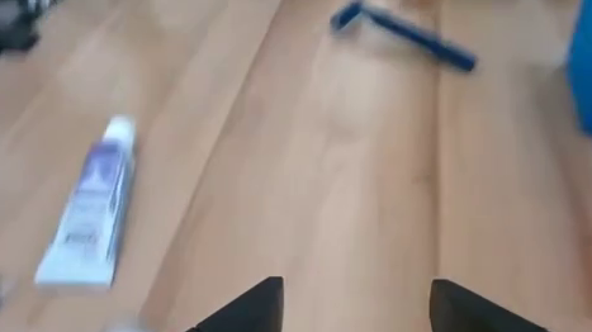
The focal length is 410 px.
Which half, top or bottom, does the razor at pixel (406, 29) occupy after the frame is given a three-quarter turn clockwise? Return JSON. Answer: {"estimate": "top"}
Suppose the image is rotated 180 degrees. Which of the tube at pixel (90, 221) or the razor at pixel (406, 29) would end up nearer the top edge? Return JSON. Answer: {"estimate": "the tube"}
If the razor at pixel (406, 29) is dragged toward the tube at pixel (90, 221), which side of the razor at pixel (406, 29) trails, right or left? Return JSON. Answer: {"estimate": "right"}
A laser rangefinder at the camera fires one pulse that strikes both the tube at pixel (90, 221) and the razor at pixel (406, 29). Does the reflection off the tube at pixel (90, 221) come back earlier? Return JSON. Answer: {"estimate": "yes"}
